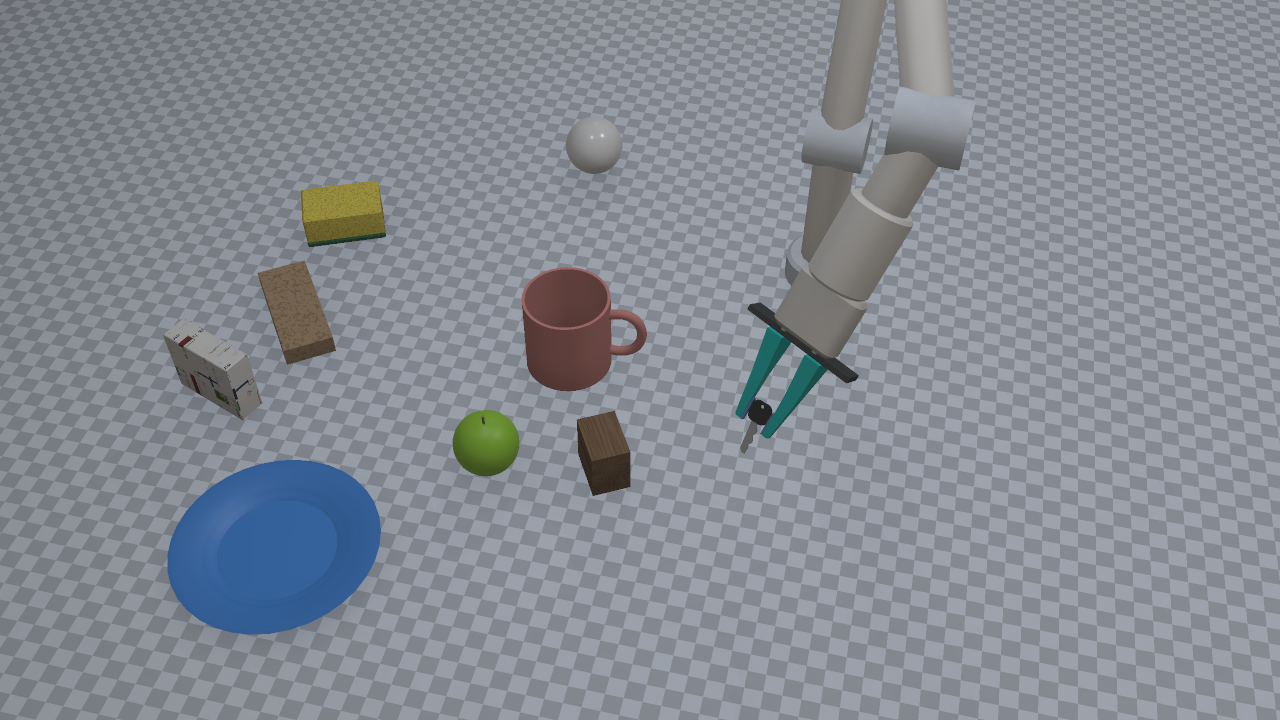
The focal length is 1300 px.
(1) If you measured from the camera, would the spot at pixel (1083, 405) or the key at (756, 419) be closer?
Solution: The key at (756, 419).
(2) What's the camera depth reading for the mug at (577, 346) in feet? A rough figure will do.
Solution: 4 ft.
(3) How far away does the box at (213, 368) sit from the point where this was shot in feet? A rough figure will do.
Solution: 4 ft.
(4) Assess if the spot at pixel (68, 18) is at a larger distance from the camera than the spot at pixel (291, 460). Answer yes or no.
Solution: Yes.
